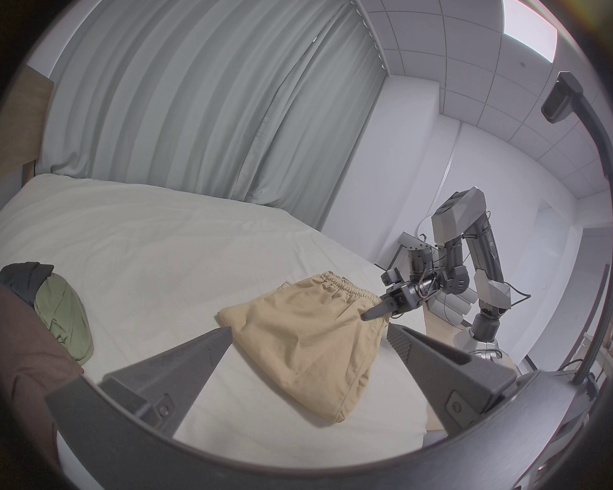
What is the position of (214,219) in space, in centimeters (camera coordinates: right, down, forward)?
(-42.1, -11.9, 70.0)

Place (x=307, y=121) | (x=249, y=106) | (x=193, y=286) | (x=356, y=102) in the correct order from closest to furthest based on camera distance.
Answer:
(x=193, y=286), (x=249, y=106), (x=307, y=121), (x=356, y=102)

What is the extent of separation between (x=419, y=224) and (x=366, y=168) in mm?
1190

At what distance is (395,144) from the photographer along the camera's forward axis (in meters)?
1.80

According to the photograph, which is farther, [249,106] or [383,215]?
[383,215]

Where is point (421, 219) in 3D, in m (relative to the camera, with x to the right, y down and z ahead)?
(1.748, -0.398, 2.224)

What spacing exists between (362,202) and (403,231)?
0.73m

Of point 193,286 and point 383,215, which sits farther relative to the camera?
point 383,215

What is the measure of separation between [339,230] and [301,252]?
5.210 feet

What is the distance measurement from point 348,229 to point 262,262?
185.4 cm

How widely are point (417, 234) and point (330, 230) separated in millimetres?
1369

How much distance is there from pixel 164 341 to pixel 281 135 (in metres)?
1.49

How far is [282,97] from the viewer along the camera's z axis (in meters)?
1.00

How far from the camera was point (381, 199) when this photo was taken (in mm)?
2005

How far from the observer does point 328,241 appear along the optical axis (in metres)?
1.24

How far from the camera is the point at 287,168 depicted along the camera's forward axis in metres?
1.46

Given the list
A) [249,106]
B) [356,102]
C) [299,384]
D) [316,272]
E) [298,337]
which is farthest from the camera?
[356,102]

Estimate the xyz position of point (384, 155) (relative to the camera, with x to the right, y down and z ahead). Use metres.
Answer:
(1.014, -1.161, 1.891)

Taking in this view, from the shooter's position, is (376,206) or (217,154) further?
(376,206)

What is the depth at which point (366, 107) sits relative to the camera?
5.662 ft

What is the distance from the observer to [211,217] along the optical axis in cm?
70.3

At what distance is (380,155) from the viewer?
1.91m

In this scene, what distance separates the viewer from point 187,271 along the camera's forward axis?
33.3cm
